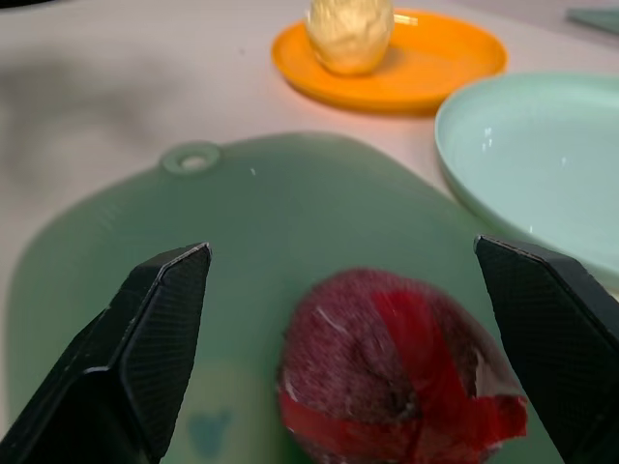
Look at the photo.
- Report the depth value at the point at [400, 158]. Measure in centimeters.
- 23.6 centimeters.
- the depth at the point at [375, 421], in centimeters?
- 8.7 centimeters.
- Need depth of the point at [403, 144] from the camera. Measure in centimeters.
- 24.7 centimeters.
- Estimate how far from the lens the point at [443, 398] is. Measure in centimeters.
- 8.8 centimeters.
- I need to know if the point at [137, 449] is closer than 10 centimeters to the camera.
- Yes.
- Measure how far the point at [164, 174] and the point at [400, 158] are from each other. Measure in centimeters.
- 14.4 centimeters.
